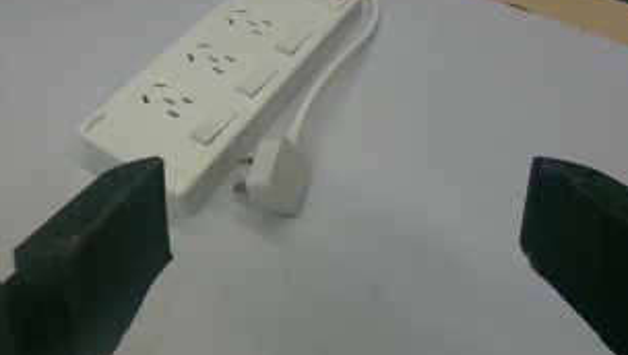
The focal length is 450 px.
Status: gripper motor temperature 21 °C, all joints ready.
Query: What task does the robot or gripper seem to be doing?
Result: It seems to be getting ready to pick up or handle an electrical item on the table.
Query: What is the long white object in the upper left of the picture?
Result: A power strip
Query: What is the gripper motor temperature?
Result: 21 °C
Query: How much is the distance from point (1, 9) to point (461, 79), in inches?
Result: 14.7
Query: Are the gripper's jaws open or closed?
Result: The jaws are open, with a wide gap between them.
